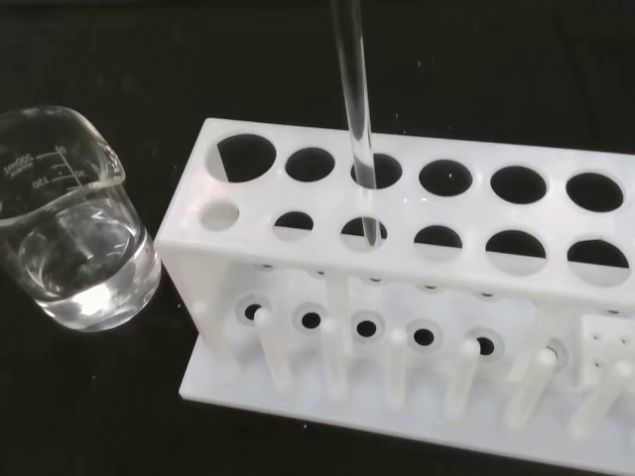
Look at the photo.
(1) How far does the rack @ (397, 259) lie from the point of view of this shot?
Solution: ~224 millimetres
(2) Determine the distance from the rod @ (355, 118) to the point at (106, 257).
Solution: ~146 millimetres
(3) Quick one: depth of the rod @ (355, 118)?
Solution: ~210 millimetres
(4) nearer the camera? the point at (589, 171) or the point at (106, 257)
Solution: the point at (589, 171)
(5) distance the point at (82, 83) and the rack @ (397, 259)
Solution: ~305 millimetres
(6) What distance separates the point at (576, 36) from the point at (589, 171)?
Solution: ~219 millimetres
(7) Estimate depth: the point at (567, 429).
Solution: ~266 millimetres
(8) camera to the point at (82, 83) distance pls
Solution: ~428 millimetres
